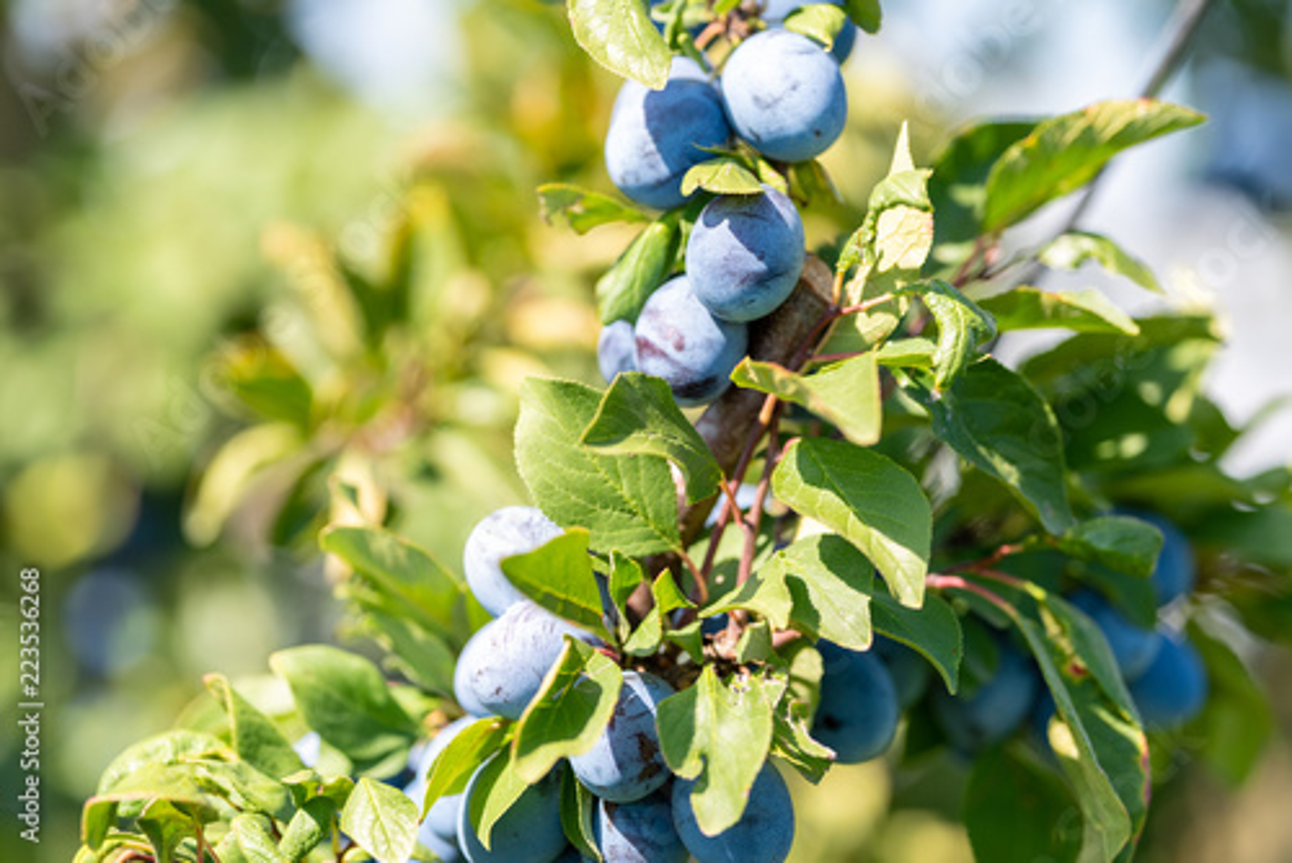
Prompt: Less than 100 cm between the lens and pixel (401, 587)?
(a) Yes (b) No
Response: a

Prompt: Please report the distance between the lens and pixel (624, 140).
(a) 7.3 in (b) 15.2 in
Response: b

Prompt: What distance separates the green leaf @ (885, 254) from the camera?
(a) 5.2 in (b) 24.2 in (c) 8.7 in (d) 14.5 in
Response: d

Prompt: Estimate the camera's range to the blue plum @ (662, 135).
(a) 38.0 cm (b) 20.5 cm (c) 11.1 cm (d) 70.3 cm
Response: a

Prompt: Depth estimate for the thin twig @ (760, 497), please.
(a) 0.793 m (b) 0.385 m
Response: b

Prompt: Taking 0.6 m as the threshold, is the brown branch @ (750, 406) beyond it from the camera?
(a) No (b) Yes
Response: a

